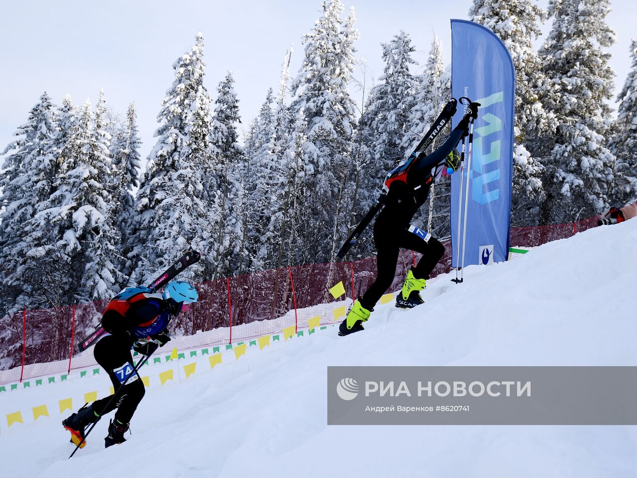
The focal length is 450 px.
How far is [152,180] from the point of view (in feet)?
77.8

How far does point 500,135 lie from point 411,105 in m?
20.5

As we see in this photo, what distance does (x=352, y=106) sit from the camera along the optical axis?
25.0m

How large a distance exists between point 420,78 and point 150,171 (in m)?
17.4

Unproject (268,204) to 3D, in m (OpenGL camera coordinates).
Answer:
(-2.82, 1.97, -25.47)

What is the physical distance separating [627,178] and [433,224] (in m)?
10.2

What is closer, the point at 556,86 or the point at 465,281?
the point at 465,281

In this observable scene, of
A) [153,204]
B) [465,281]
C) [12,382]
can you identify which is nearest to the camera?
[465,281]

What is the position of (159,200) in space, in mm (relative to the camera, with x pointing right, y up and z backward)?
(-8484, 2069, -24064)

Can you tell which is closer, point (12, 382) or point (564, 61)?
point (12, 382)

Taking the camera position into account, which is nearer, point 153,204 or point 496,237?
point 496,237

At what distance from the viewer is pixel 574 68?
20.9m

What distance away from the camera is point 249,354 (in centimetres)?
839

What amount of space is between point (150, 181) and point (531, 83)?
64.2ft

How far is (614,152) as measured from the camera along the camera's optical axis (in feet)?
84.0

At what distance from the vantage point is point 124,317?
533 cm

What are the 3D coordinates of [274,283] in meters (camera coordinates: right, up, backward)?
(-1.62, -1.64, -16.46)

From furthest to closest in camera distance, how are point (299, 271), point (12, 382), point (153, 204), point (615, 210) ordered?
point (153, 204) → point (299, 271) → point (12, 382) → point (615, 210)

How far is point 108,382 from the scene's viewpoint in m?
9.74

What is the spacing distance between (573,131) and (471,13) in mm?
7272

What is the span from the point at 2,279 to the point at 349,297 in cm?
2102

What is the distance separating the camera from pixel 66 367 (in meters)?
13.1

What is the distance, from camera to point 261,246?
2700cm
